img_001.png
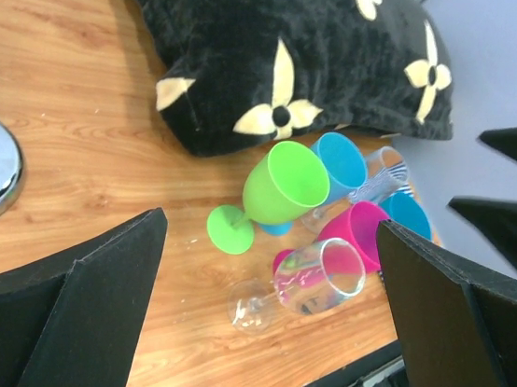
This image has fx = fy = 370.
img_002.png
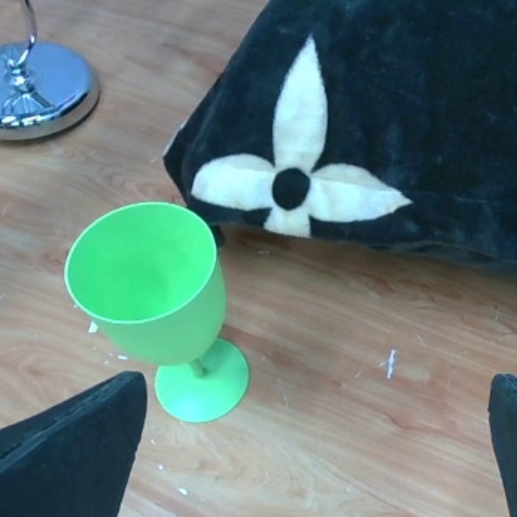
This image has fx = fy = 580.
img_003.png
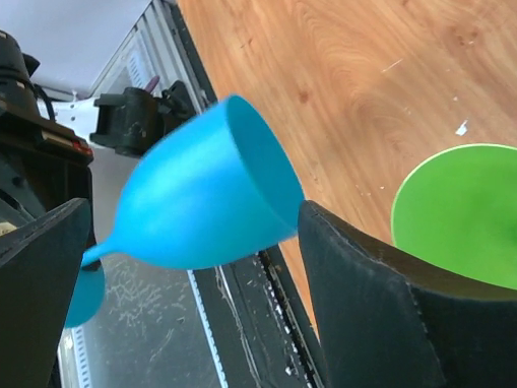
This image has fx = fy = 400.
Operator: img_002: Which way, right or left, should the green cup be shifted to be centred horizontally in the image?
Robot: right
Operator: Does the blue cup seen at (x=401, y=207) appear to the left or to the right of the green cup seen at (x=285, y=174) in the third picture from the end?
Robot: right
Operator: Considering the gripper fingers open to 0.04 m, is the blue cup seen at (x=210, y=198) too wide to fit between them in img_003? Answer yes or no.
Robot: yes
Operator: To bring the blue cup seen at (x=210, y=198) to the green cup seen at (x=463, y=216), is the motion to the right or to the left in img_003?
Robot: right
